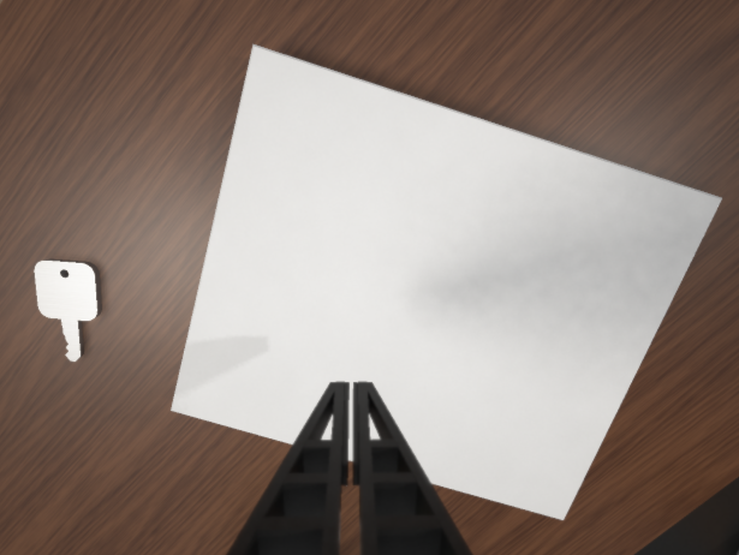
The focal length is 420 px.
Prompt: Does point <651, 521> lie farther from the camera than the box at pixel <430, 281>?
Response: Yes.

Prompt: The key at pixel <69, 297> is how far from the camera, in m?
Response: 0.192 metres or so.

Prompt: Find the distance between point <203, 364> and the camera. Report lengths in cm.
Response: Point <203, 364> sits about 18.0 centimetres away.

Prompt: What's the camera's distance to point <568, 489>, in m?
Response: 0.193 metres.

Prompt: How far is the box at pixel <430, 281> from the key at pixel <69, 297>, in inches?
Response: roughly 6.4 inches

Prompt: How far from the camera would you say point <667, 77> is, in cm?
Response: Close to 17.3 centimetres.

